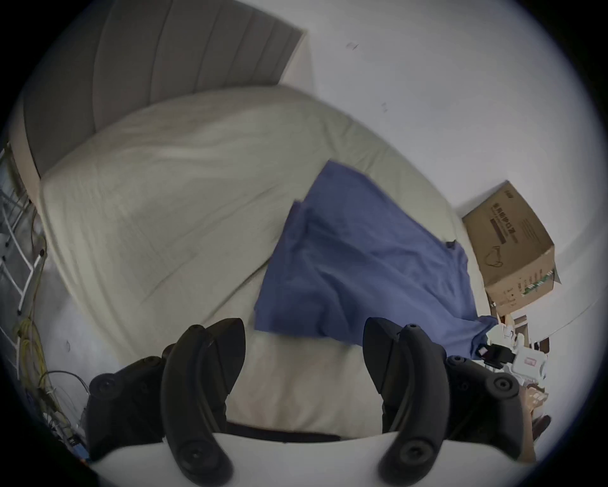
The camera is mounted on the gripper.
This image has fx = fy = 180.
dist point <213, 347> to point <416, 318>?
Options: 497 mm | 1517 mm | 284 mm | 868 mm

284 mm

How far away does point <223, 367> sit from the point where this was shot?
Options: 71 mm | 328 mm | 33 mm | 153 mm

71 mm

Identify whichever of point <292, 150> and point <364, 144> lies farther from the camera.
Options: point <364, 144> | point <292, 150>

point <364, 144>

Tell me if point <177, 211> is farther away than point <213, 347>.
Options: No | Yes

Yes

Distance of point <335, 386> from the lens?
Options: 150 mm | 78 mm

150 mm

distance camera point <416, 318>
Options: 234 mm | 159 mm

234 mm

